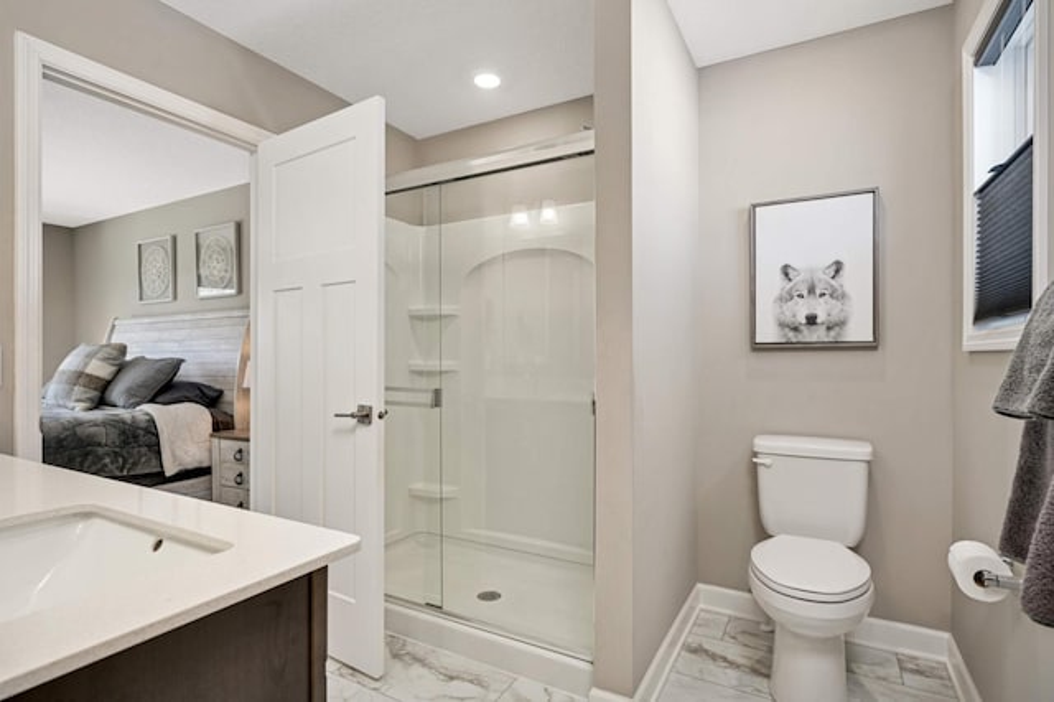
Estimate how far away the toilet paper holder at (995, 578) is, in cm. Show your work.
Edge pixels: (972, 575), (1020, 580)
Real size ≈ 9.3 cm
Apparent size = √((1020 - 972)² + (580 - 575)²) = 48 px
Focal length ≈ 550 px
Distance from the camera = focal length · real size / apparent size = 550 · 9.3 / 48 = 106.6 cm
